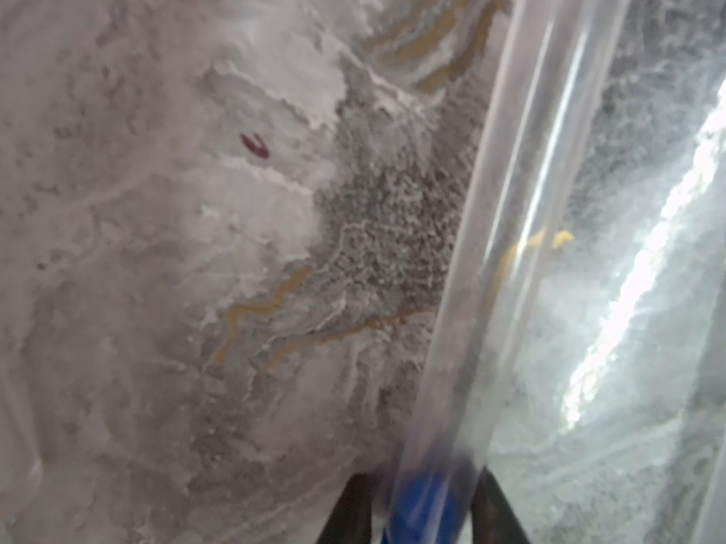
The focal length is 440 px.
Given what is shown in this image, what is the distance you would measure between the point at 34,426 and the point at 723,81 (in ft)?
0.47

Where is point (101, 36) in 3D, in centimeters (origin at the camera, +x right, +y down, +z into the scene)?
(-4.0, -3.5, 7.3)

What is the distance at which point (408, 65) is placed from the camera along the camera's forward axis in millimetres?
66

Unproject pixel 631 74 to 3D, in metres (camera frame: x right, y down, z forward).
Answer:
(0.042, -0.029, 0.061)

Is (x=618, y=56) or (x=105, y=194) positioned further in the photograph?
(x=105, y=194)

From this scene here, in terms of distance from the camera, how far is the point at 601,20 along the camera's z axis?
0.06 metres

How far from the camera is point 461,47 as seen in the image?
0.210 feet

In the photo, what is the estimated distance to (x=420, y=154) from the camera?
0.07 metres

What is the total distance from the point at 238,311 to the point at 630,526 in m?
0.10

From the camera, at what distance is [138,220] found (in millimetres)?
84

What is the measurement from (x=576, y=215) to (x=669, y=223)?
1.6cm

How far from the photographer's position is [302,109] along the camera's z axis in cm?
7.2

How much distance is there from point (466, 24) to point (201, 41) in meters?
0.04

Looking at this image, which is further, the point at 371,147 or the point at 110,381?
the point at 110,381

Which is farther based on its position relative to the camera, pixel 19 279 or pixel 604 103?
pixel 19 279

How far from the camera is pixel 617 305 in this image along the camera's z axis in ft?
0.25

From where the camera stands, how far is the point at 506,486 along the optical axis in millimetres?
95

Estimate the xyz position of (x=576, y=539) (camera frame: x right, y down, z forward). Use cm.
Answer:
(4.9, 5.7, 9.8)

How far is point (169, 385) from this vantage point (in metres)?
0.10

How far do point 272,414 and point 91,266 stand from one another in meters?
0.04

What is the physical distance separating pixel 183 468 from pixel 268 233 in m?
0.06
